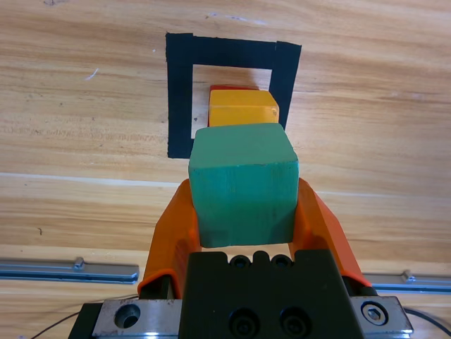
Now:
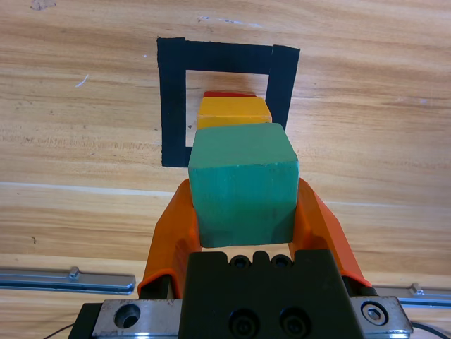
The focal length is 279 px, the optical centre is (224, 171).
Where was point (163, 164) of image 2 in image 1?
[168, 156]
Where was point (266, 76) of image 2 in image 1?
[269, 71]
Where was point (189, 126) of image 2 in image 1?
[194, 119]
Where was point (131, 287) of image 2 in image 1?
[135, 276]
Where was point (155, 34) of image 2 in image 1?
[164, 30]
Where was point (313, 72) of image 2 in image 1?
[313, 67]
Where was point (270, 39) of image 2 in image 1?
[274, 35]
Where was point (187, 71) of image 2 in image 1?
[194, 66]
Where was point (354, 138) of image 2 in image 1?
[351, 130]
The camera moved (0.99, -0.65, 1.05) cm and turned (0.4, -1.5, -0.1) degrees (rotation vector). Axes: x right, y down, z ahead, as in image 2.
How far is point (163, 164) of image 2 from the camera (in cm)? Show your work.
Match in image 1: (168, 156)
Lens distortion: small
With the camera's turn undone = (168, 156) rotated by (-0.4, 1.5, 0.1) degrees = (176, 158)
Disparity in x = 176 - 163 = 13 px
Pixels from centre = 176 - 224 = -48 px
Depth = (focal length * move right - pixels from centre * move ahead) / disparity = (279 * 0.99 - (-48) * 1.05) / 13 = (276.21 - (-50.4)) / 13 = 326.61 / 13 = 25.1 cm
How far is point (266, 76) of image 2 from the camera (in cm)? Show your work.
Match in image 1: (269, 71)
Lens distortion: small
With the camera's turn undone = (269, 71) rotated by (-0.4, 1.5, 0.1) degrees = (277, 73)
Disparity in x = 277 - 266 = 11 px
Pixels from centre = 277 - 224 = 53 px
Depth = (focal length * move right - pixels from centre * move ahead) / disparity = (279 * 0.99 - 53 * 1.05) / 11 = (276.21 - 55.65) / 11 = 220.56 / 11 = 20.1 cm
